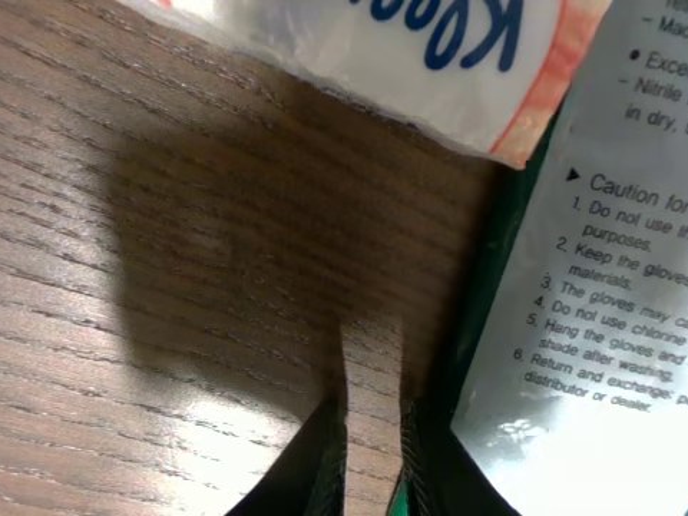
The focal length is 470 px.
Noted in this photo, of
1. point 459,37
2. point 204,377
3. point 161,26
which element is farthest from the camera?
point 204,377

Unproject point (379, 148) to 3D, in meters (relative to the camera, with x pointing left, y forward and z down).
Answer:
(-0.006, 0.077, -0.018)

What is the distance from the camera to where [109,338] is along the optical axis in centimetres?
8.4

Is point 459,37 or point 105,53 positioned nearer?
point 459,37

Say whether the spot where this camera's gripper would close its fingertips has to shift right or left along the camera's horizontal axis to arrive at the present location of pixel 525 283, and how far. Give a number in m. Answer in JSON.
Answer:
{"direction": "right", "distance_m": 0.029}

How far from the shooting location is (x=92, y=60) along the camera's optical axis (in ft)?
0.22

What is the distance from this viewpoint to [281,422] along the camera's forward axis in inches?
3.75

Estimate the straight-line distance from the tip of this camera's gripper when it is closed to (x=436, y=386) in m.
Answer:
0.02

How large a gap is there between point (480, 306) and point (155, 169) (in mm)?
62

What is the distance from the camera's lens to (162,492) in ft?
0.32

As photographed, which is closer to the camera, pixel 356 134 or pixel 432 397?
pixel 356 134

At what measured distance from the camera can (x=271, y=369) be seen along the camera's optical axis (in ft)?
0.30

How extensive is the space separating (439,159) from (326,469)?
5.6 centimetres

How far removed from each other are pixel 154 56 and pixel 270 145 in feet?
0.07

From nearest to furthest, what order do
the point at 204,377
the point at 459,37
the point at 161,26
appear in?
1. the point at 459,37
2. the point at 161,26
3. the point at 204,377

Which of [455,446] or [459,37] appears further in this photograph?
[455,446]

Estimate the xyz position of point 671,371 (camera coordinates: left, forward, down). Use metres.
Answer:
(-0.065, 0.088, 0.023)

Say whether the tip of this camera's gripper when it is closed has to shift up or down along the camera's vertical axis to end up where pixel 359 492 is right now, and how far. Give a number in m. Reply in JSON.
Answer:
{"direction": "down", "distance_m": 0.020}

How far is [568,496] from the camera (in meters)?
0.10

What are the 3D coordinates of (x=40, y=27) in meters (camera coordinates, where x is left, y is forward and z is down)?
(0.041, 0.065, -0.032)

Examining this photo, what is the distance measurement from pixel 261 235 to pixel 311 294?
0.047 feet

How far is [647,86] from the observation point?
7.0 centimetres

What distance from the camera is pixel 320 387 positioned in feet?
0.31

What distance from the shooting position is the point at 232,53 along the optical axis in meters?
0.07

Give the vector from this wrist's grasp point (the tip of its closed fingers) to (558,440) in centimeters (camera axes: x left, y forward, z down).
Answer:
(-4.1, 0.1, 0.5)
